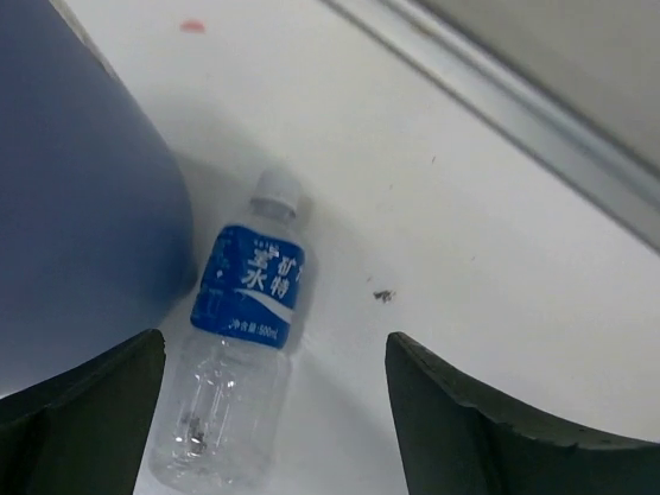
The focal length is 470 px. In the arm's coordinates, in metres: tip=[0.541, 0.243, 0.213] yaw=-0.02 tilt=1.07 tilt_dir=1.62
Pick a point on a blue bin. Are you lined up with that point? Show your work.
Blue bin: at (19, 178)
Spot straight below the gripper: (315, 359)
Gap right in the image ≈ -0.075 m
Gap up in the image ≈ 0.048 m
Image right, in the arm's axes = (cos(yaw), sin(yaw)) = (cos(-0.02), sin(-0.02)) = (1.000, -0.020)
Image up, in the arm's axes = (-sin(yaw), cos(yaw)) = (0.020, 1.000)
Move = gap right × image right + gap up × image up = -0.075 × (1.000, -0.020) + 0.048 × (0.020, 1.000) = (-0.074, 0.050) m
Goal = tip + move = (0.541, 0.243) + (-0.074, 0.050) = (0.467, 0.293) m
Distance to move = √((-0.074)² + 0.050²) = 0.089 m
Lined up (within 0.02 m)? 0.089 ≥ 0.02, so no
